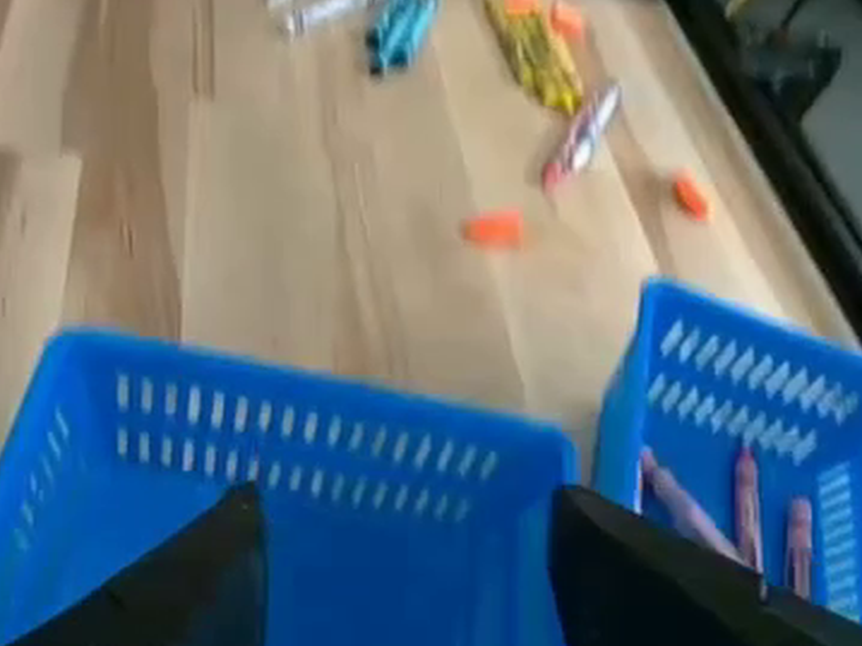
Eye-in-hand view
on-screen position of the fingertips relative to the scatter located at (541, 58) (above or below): Below
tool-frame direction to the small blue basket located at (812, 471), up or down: Down
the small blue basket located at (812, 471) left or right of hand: Right
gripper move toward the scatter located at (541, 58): Right by 10.0 centimetres, up by 7.3 centimetres and forward by 38.5 centimetres
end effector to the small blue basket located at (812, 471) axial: 17.8 centimetres
